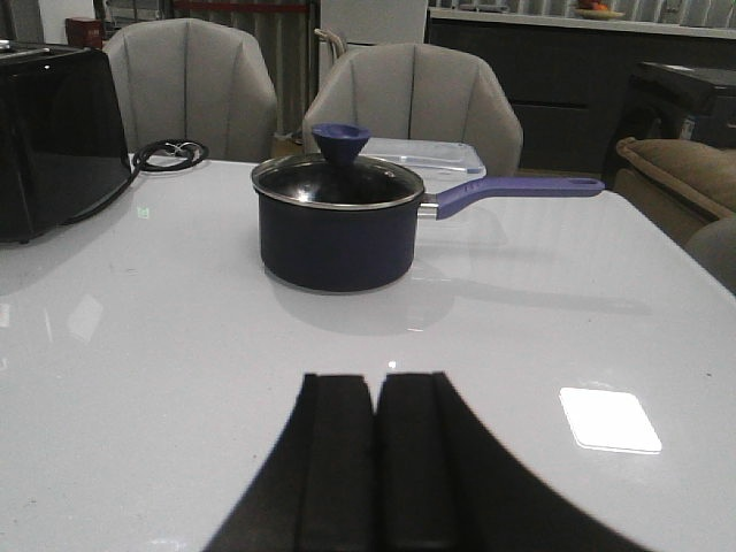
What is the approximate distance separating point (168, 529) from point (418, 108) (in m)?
1.226

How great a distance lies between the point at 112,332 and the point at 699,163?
4.577ft

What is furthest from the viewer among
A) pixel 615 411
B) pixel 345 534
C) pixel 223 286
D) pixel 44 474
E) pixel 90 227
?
pixel 90 227

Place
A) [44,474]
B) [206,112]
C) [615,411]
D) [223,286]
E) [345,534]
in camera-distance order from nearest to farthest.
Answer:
[345,534] → [44,474] → [615,411] → [223,286] → [206,112]

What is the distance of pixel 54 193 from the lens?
0.611m

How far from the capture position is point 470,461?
0.085 m

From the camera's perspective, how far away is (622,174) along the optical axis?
66.43 inches

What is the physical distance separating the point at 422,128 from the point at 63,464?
1.187 metres

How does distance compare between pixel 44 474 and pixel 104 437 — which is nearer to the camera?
pixel 44 474

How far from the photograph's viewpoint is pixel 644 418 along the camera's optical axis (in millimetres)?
402

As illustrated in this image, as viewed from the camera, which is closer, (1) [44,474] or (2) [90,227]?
(1) [44,474]

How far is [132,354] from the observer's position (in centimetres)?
43.3

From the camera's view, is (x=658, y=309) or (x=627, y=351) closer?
(x=627, y=351)

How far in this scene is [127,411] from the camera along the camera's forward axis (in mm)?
376

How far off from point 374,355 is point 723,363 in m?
0.288

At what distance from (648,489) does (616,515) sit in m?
0.034

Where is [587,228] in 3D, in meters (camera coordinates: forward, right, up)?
(0.741, 0.290, 0.045)

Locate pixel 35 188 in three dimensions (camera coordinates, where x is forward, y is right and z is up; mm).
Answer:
(580, -334, 76)

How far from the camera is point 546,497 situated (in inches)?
3.04

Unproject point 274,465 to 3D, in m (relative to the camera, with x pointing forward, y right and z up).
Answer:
(0.086, -0.014, -0.030)

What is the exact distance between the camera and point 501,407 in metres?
0.403

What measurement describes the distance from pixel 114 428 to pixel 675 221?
1.368m

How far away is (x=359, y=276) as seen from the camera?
531mm
